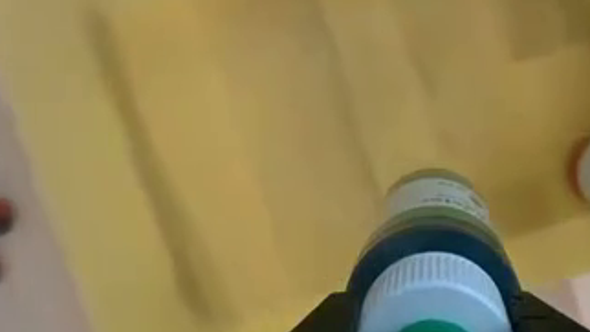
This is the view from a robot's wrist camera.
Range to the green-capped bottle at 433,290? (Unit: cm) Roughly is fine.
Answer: 9 centimetres.
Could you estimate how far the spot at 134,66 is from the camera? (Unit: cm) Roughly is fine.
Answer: 31 centimetres.
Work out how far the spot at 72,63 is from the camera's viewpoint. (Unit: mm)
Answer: 315 millimetres.
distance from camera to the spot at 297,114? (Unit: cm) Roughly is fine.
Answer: 30 centimetres.
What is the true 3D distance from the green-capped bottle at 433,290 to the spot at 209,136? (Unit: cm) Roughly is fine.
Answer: 23 centimetres.
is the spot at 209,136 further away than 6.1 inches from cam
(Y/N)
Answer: Y.
